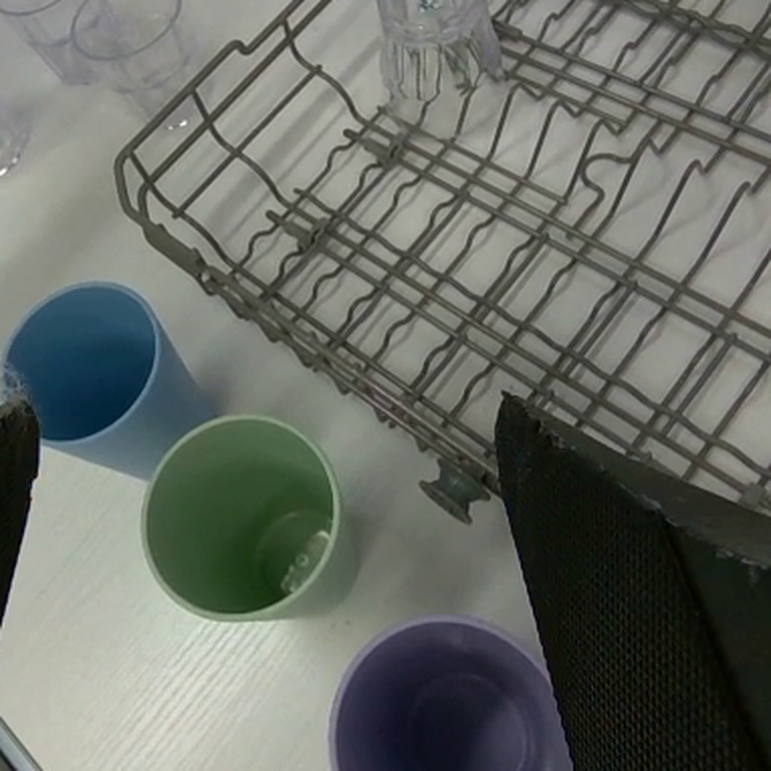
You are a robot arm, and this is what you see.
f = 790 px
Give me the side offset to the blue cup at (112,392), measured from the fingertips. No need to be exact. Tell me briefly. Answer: Should be 91 mm to the left.
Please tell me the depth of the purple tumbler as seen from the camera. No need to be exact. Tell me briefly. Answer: Approximately 385 mm.
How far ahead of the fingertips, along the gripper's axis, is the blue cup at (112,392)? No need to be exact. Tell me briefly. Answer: Approx. 184 mm.
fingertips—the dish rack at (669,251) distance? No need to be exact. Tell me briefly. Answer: Estimated at 396 mm.
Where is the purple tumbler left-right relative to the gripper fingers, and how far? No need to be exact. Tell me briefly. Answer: About 87 mm to the right.
